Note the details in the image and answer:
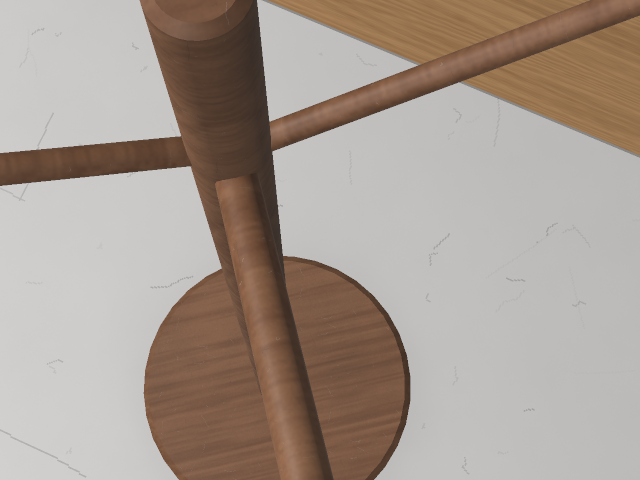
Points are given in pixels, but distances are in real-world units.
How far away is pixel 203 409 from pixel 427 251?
0.441ft

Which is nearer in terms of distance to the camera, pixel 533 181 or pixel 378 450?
pixel 378 450

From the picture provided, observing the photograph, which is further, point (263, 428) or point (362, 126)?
point (362, 126)

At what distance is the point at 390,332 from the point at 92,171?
0.381 metres

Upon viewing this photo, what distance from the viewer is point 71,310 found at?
0.645m

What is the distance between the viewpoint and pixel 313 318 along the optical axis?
0.630m

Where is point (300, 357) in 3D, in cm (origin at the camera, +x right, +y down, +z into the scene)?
(-0.4, 2.2, 24.5)

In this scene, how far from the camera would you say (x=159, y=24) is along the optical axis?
7.73 inches

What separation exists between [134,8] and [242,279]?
17.92 inches

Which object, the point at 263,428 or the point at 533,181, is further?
the point at 533,181

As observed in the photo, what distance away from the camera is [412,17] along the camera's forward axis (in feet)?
5.049

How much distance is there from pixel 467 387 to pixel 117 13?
0.261m

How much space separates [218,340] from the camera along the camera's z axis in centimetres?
62.7

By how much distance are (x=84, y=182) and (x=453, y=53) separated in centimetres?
42.7

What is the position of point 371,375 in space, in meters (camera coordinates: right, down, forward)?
(0.024, 0.064, 0.623)

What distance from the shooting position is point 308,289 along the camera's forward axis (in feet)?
2.078

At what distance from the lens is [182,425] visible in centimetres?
61.7

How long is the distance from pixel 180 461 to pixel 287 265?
0.345ft

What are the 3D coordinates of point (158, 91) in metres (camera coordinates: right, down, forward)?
(-0.082, -0.075, 0.672)

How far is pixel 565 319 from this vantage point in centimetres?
64.5

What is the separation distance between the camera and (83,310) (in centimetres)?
64.5
